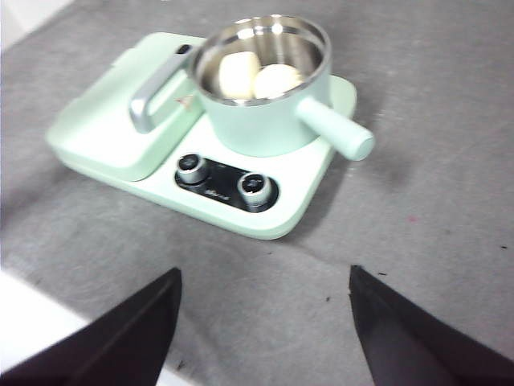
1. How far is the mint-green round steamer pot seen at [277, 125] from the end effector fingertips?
28.0 cm.
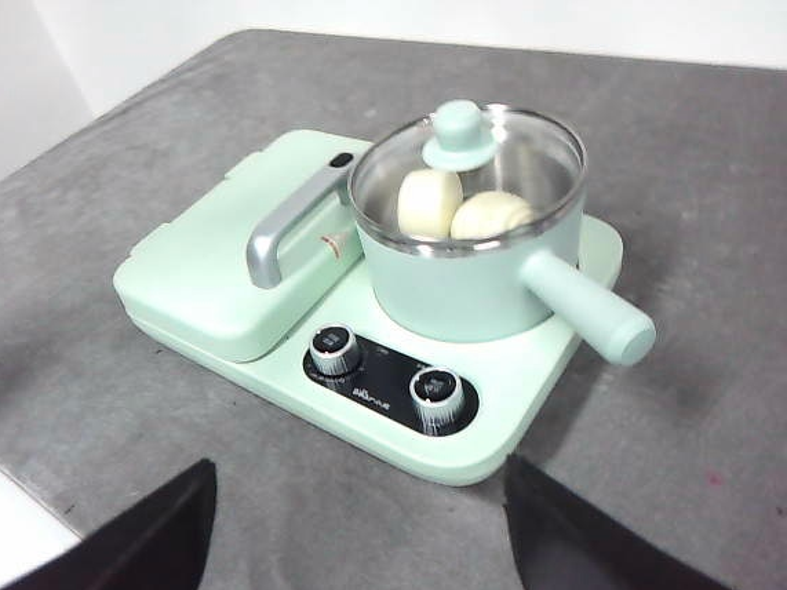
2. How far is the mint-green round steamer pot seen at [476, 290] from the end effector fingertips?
28.5 cm.
